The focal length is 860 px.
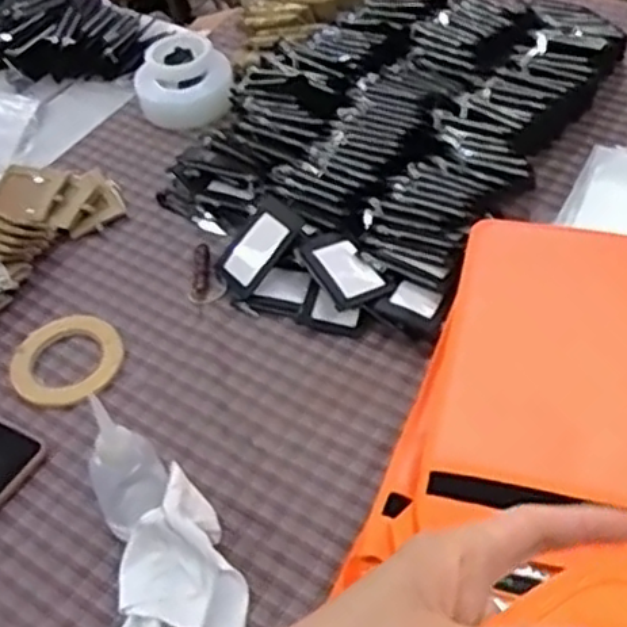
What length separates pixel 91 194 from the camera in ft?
3.522

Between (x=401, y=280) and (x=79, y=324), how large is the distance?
1.187 ft

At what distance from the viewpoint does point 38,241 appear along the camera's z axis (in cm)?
104.1

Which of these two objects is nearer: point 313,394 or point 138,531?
point 138,531

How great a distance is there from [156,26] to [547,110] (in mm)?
651

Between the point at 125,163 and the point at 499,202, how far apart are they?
1.622 feet

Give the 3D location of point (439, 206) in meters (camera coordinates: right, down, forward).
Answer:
(0.144, -0.122, 0.967)

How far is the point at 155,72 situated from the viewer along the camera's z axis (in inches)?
46.69

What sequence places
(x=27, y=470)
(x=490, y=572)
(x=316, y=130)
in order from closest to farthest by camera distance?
(x=490, y=572) → (x=27, y=470) → (x=316, y=130)

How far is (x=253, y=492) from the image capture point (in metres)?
0.815

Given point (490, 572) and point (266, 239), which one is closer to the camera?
point (490, 572)

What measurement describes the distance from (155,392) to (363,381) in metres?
0.213

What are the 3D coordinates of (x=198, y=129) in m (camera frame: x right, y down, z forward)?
(-0.159, -0.254, 1.169)

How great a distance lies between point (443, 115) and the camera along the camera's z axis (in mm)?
1023

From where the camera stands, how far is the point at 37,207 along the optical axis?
105.7cm

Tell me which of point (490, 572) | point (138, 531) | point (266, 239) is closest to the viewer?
point (490, 572)

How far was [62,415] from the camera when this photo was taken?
2.921 feet

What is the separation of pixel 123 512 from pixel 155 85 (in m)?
0.607

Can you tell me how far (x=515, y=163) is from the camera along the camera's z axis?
3.221 ft

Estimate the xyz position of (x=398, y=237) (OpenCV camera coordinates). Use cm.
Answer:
(9.5, -8.5, 95.2)

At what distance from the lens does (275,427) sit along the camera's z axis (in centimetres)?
85.4

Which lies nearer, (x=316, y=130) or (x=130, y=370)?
(x=130, y=370)

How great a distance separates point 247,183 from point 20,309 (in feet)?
0.973
